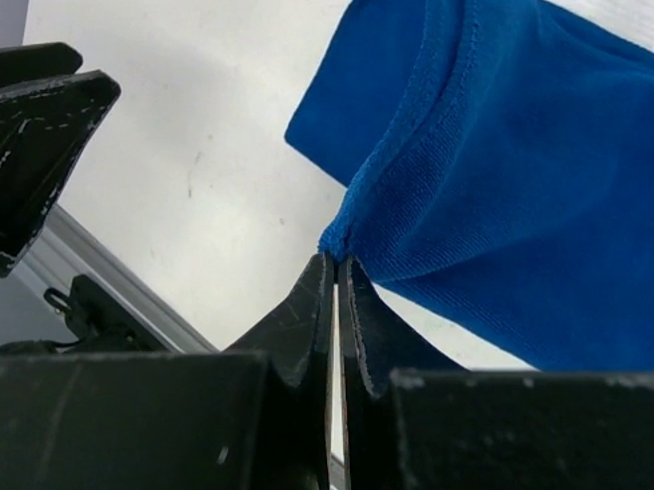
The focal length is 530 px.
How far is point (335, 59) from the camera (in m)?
0.342
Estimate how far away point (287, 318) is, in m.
0.095
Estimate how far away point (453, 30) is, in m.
0.189
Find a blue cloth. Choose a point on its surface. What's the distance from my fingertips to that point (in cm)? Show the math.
Where the fingertips would meet: at (336, 265), depth ≈ 14.9 cm
Blue cloth: at (551, 183), depth ≈ 28.5 cm
Forward = object depth - fingertip depth = 28.5 - 14.9 = 13.6 cm
Right of the fingertips ≈ 11.6 cm
Down from the fingertips ≈ -2.8 cm
Total distance = sqrt(forward^2 + right^2 + down^2) = sqrt(13.6^2 + 11.6^2 + (-2.8)^2) = 18.1 cm
